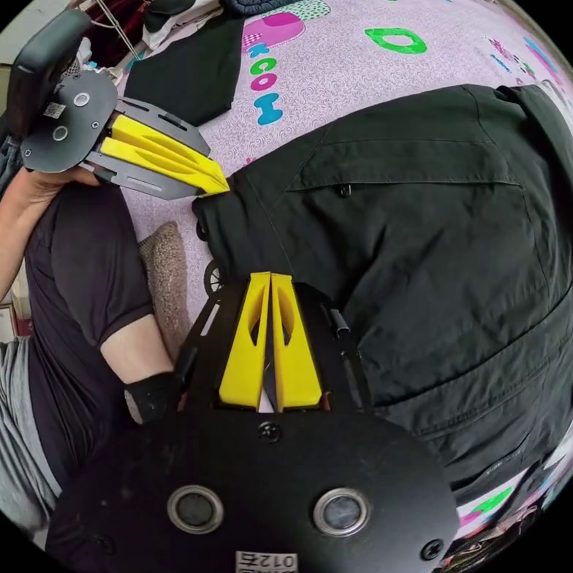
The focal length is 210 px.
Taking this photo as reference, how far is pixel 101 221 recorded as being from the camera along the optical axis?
0.284 m

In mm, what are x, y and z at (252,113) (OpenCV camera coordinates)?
(-64, -365, 338)

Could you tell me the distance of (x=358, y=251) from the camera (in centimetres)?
30.0

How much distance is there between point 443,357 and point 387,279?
0.169m

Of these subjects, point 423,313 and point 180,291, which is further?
point 180,291

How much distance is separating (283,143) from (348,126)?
124 mm

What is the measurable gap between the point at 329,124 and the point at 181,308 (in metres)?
0.444

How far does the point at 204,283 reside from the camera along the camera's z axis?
1.269 ft

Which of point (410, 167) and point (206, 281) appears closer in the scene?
point (410, 167)

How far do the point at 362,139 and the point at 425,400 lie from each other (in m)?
0.454

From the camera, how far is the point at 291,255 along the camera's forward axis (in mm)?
339

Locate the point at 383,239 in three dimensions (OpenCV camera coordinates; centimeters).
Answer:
(14.6, -6.8, 28.5)

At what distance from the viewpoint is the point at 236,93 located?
1.118ft

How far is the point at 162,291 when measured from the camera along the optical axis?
1.198 ft

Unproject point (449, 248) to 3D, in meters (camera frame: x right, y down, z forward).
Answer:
(0.257, -0.054, 0.264)

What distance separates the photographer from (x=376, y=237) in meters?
0.288

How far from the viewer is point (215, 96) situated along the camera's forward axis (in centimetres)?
34.5

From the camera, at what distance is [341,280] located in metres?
0.318

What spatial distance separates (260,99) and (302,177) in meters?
0.234

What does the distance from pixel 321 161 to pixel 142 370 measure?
52.2cm

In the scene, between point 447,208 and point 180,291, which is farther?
point 180,291
